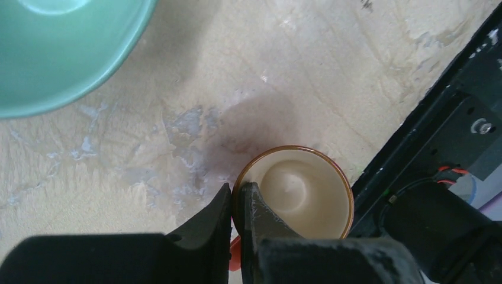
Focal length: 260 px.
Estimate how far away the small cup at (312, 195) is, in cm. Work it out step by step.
Physical size ≈ 6.6 cm
Opposite edges: (249, 162), (353, 216)
Size in the image = √((353 - 249)² + (216 - 162)²) = 117 px
Depth = focal length · physical size / size in the image = 260 · 6.6 / 117 = 14.7 cm
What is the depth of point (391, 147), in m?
0.211
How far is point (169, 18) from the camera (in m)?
0.127
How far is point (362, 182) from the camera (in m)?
0.224
